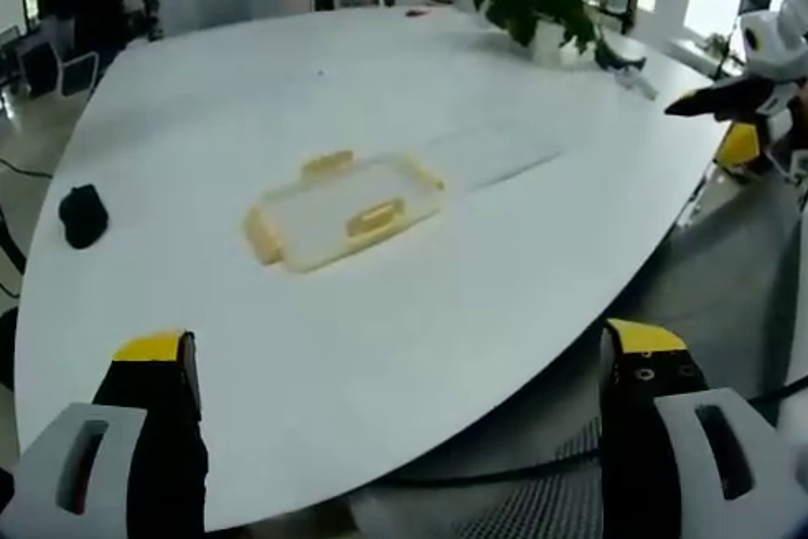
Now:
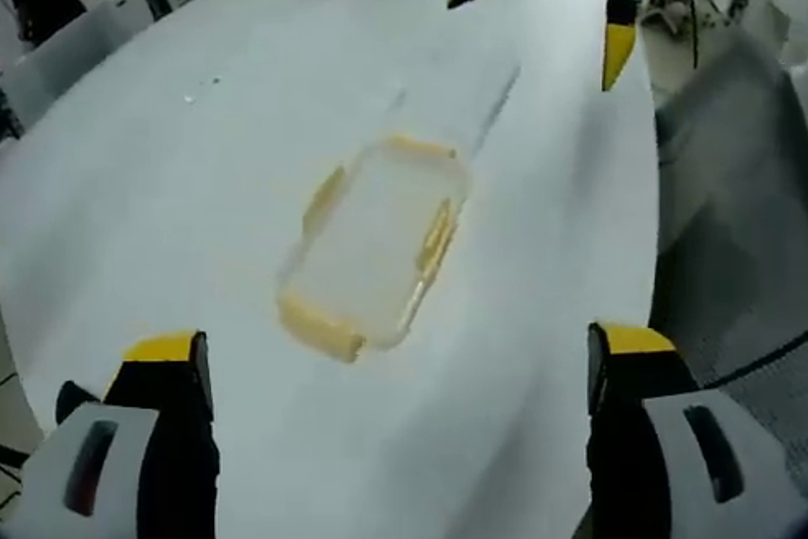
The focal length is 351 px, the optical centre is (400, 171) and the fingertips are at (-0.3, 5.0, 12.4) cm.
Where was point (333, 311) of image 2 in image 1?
[279, 231]
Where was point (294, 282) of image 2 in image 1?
[269, 204]
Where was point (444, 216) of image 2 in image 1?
[390, 209]
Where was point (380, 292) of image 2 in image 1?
[317, 237]
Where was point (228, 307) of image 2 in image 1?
[218, 197]
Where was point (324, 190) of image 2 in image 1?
[327, 159]
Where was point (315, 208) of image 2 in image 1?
[314, 168]
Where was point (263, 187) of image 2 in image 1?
[298, 147]
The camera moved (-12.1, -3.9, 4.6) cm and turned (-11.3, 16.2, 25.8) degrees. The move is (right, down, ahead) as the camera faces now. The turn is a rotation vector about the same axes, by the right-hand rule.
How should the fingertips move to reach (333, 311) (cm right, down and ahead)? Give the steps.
Match in image 1: (279, 231)
Lens distortion: small
Without the rotation = (279, 231) rotated by (11.3, -16.2, -25.8) degrees = (191, 242)
Shift in x = 191 - 333 = -142 px
Pixels from centre = 191 - 400 = -209 px
Depth = (focal length * move right - pixels from centre * move ahead) / shift = (351 * (-12.1) - (-209) * 4.6) / (-142) = (-4247.1 - (-961.4)) / (-142) = -3285.7 / (-142) = 23.1 cm
Right of the camera: about -4.8 cm
Down from the camera: about 10.0 cm
Offset = (right, down, depth) - fingertips = (-4.8, 10.0, 23.1) - (-0.3, 5.0, 12.4) = (-4.5, 5.0, 10.7) cm
Is that point where the fingertips would close? no
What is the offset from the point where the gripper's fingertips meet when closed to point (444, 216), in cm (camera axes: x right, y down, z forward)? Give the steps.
Match in image 1: (390, 209)
Lens distortion: small
Without the rotation = (390, 209) rotated by (11.3, -16.2, -25.8) degrees = (293, 165)
Shift in x = 293 - 444 = -151 px
Pixels from centre = 293 - 400 = -107 px
Depth = (focal length * move right - pixels from centre * move ahead) / shift = (351 * (-12.1) - (-107) * 4.6) / (-151) = (-4247.1 - (-492.2)) / (-151) = -3754.9 / (-151) = 24.9 cm
Right of the camera = (x - centre x) * depth / focal length = (444 - 400) * 24.9 / 351 = 3.1 cm
Down from the camera = (y - centre y) * depth / focal length = (216 - 171) * 24.9 / 351 = 3.2 cm
Offset = (right, down, depth) - fingertips = (3.1, 3.2, 24.9) - (-0.3, 5.0, 12.4) = (3.4, -1.8, 12.5) cm
Is that point where the fingertips would close? no
